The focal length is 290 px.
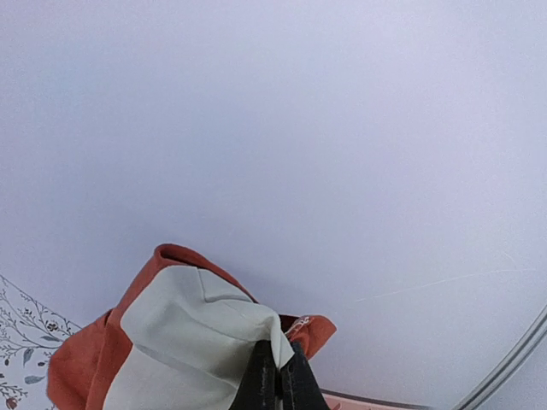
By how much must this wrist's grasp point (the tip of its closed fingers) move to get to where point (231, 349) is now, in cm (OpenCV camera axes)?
(-1.7, 0.0, 0.1)

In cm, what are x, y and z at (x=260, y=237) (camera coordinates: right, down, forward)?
(-1.6, 3.8, 31.1)

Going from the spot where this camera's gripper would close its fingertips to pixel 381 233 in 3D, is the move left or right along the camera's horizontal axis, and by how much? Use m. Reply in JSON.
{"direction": "right", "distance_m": 0.118}

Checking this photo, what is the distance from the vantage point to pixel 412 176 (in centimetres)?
29.2

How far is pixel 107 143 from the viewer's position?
0.913 feet

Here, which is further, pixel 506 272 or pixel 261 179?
pixel 506 272

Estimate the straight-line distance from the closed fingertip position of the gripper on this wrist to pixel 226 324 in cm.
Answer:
2.1

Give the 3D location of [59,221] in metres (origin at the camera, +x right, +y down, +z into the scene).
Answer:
(-0.278, 0.024, 0.304)

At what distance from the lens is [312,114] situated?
0.27m

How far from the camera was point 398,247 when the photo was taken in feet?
1.04

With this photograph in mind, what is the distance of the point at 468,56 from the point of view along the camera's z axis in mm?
250

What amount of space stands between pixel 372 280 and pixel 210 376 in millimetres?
275

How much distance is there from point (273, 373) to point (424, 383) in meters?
0.50

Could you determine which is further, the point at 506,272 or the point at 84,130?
the point at 506,272

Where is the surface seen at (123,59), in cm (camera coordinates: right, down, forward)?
(-16.0, -15.1, 25.2)

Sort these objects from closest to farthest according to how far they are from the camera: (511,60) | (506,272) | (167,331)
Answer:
(167,331)
(511,60)
(506,272)

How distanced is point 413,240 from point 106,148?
36.4 cm

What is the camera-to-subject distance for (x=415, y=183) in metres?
0.29

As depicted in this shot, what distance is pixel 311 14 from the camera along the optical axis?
243 mm

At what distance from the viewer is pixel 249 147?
28.3 cm

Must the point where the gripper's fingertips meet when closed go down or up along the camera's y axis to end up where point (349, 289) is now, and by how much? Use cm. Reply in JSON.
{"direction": "down", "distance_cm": 5.2}

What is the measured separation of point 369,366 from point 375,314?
4.07 inches

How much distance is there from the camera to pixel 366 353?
36.4cm

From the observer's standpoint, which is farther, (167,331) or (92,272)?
(92,272)

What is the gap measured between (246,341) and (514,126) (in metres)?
0.39

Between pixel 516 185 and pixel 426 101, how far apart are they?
184 millimetres

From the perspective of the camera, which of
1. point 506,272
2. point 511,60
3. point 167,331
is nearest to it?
point 167,331
